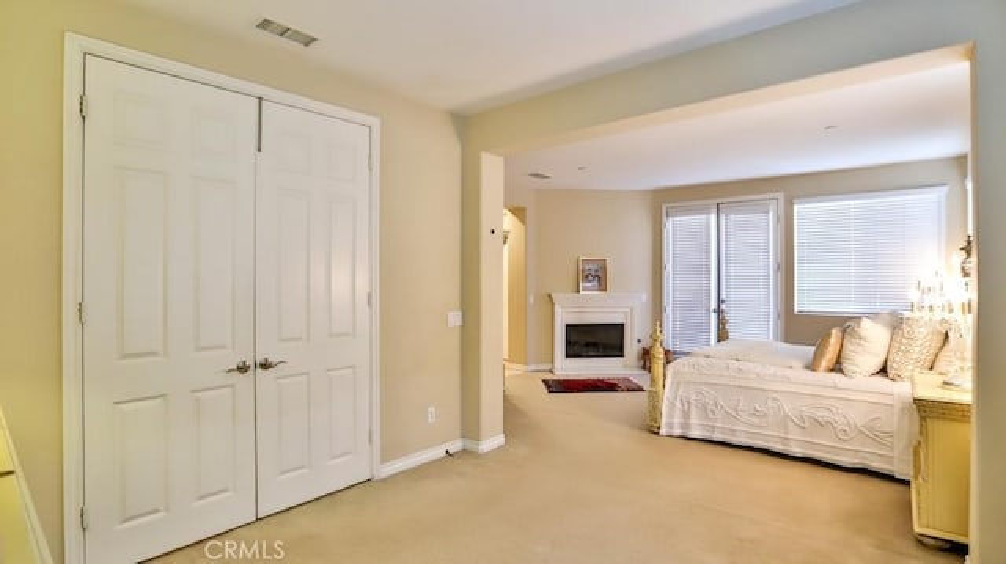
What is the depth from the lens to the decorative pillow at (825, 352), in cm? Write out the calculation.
Opposite edges: (834, 326), (823, 372)
Physical size across the view ~ 37.0 cm
Apparent size = sqrt((834 - 823)**2 + (372 - 326)**2) = 47 px
Focal length ~ 520 px
Depth = focal length * physical size / apparent size = 520 * 37.0 / 47 = 409.4 cm
